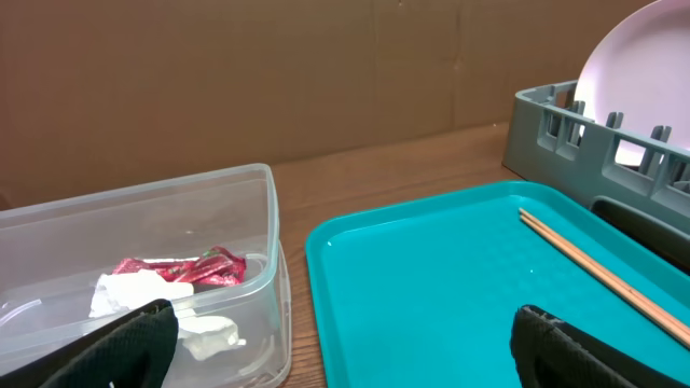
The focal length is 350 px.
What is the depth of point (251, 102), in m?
0.554
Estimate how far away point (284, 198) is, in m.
0.499
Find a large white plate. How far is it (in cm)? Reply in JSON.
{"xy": [633, 82], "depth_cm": 42.0}
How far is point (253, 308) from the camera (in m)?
0.214
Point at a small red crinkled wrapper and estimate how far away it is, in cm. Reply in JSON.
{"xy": [217, 268], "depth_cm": 33.0}
